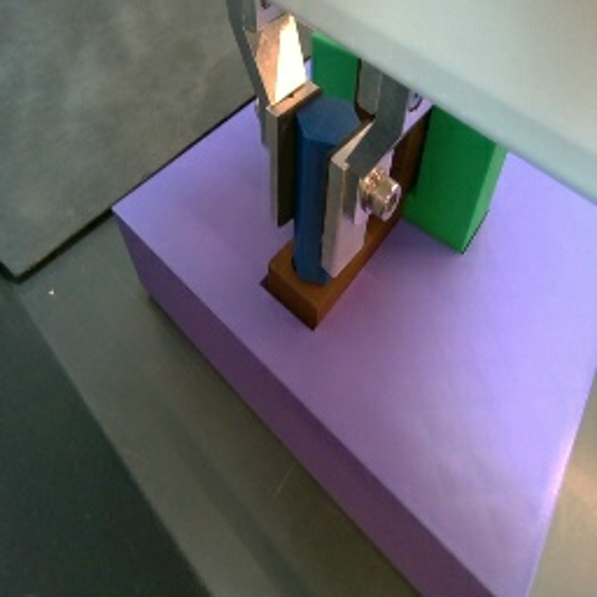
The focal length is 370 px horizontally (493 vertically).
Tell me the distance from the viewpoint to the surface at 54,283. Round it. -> Roughly 0.26 m
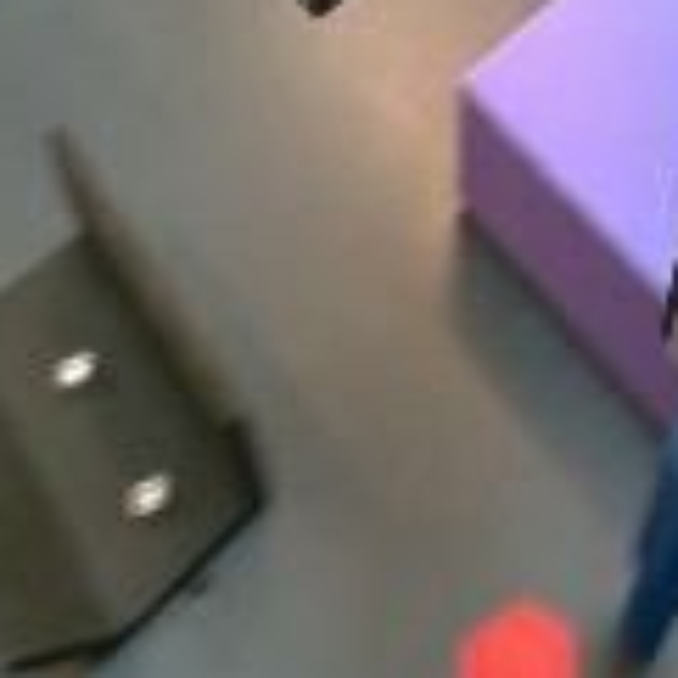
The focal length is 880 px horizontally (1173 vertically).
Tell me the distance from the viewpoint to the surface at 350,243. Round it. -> Roughly 0.36 m
